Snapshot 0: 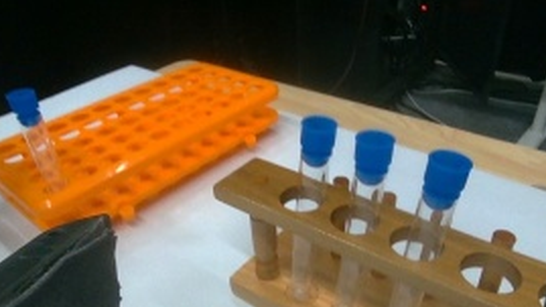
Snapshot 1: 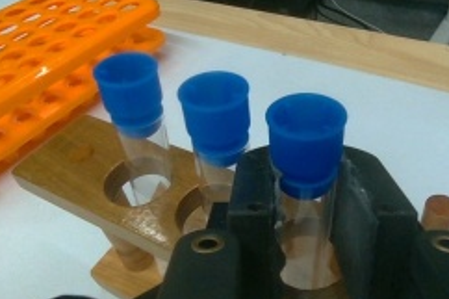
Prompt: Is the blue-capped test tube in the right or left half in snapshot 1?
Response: Left.

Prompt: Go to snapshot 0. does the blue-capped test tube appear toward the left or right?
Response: Right.

